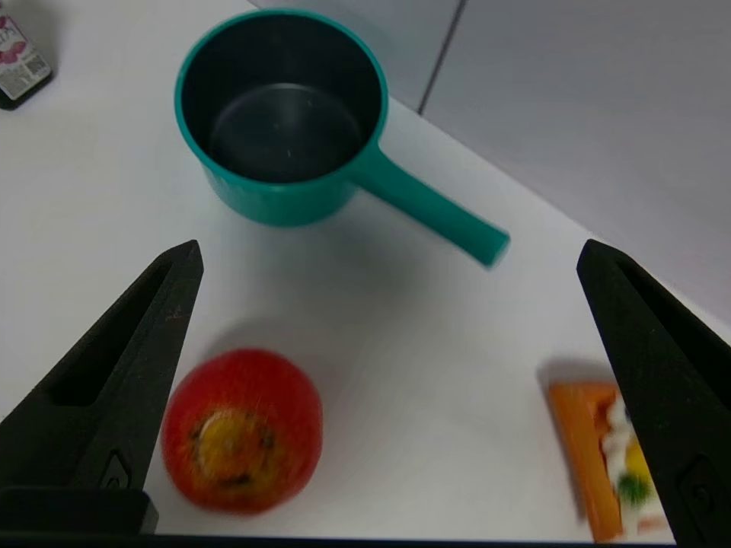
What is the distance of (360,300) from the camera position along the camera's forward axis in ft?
1.00

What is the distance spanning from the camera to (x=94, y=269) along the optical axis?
289 mm

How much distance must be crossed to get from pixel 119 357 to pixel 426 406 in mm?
231

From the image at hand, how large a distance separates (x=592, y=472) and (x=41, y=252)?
33.7 centimetres

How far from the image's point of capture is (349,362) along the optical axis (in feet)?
0.96

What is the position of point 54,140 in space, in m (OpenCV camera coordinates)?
(-0.201, -0.086, 0.310)

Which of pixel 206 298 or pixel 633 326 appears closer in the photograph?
pixel 633 326

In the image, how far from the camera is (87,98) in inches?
12.64

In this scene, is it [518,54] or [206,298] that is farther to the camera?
[206,298]

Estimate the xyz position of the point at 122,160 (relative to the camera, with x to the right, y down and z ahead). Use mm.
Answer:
(-157, -73, 311)

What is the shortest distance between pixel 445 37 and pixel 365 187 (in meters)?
0.10

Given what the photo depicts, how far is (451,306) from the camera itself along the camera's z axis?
0.31m

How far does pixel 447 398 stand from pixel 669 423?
217 millimetres

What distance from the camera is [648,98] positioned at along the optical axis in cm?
23.4

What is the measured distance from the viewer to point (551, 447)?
11.54 inches

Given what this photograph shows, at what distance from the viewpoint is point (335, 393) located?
0.29m

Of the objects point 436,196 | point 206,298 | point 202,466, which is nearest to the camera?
point 202,466

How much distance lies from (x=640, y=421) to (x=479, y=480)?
0.21 metres

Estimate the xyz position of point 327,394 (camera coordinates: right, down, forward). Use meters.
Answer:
(-0.022, 0.070, 0.285)

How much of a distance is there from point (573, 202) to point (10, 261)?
0.35 meters

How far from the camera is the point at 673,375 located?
0.08 meters

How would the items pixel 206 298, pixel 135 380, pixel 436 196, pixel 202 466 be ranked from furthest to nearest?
pixel 206 298
pixel 436 196
pixel 202 466
pixel 135 380

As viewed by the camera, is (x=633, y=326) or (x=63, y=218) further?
(x=63, y=218)
